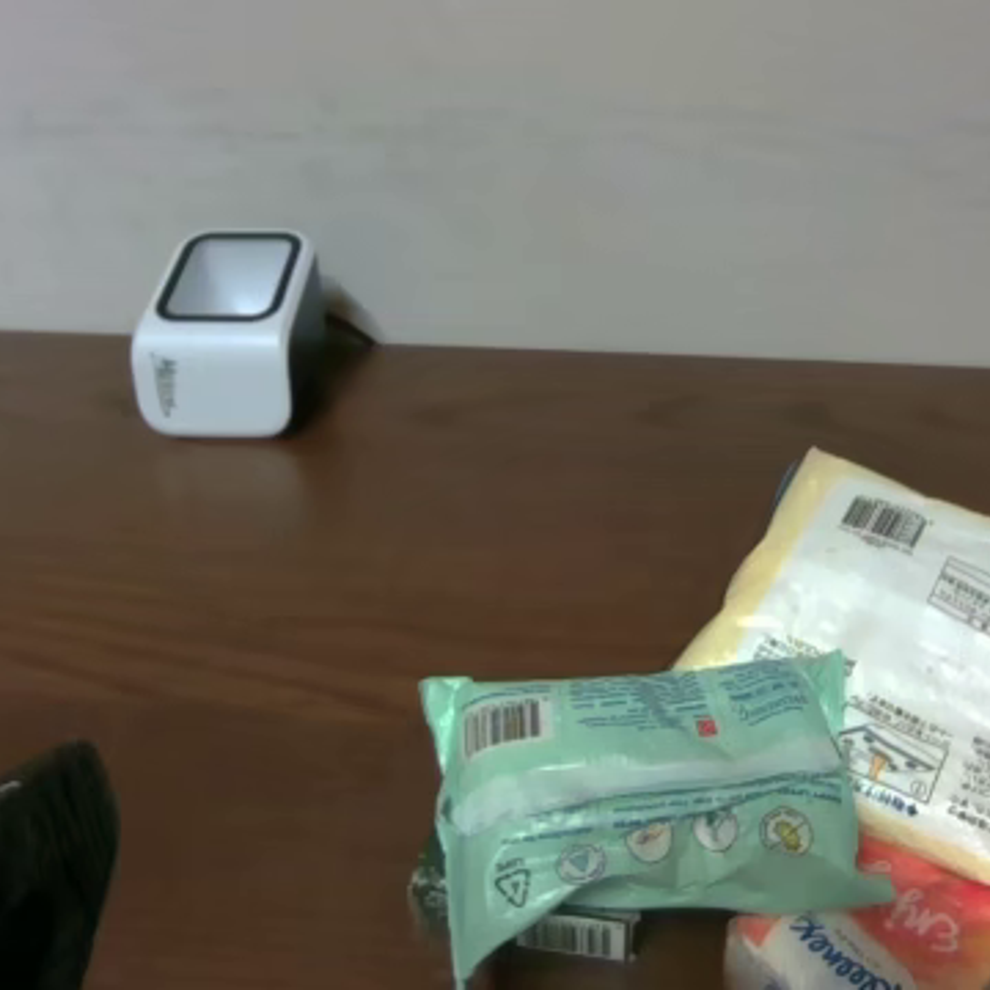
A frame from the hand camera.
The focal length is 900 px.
- How far am I from the pale green pack, measured at the fingertips? Use a full sentence.
- The pale green pack is located 0.144 m from the end effector's fingertips.
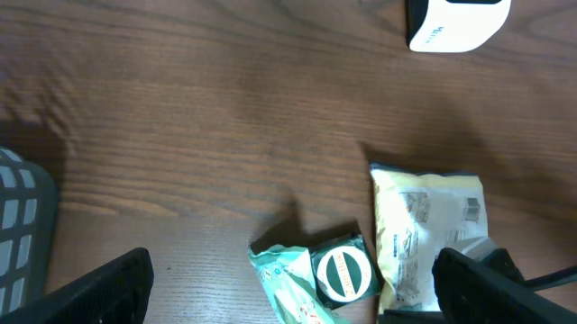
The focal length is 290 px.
- How far am I from the barcode at (473, 206), measured at the fingertips? Use a full sentence.
- The barcode at (473, 206) is located 0.273 m from the end effector's fingertips.
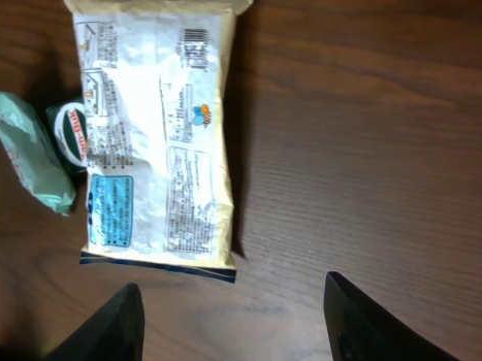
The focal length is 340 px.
- How far am I from the barcode, measured at the fingertips? Use a full sentence.
- The barcode is located 0.173 m from the end effector's fingertips.
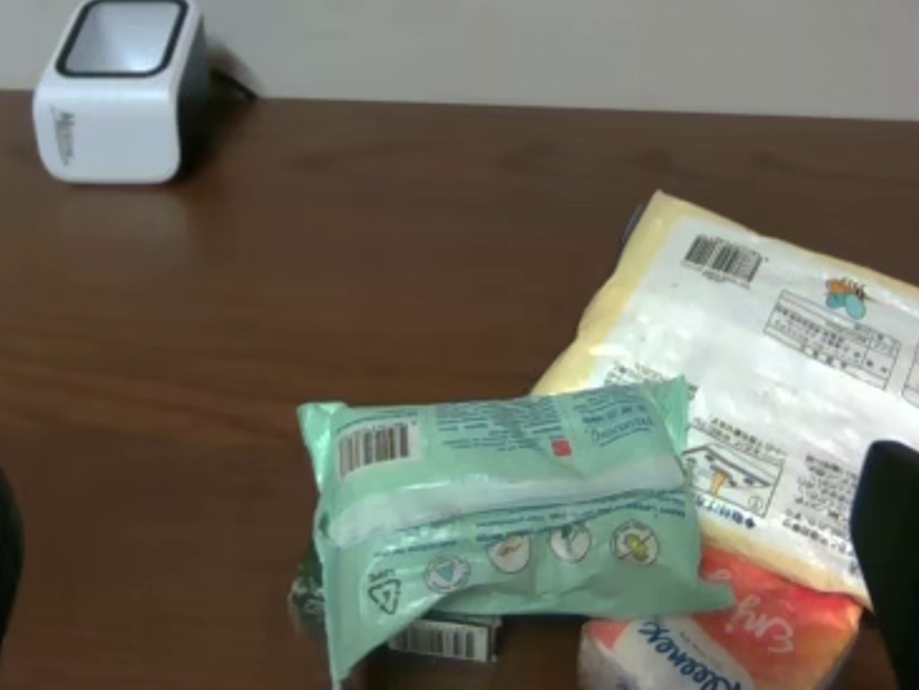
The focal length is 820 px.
- How far am I from the pale green pack, measured at the fingertips? Use a full sentence.
- The pale green pack is located 0.143 m from the end effector's fingertips.
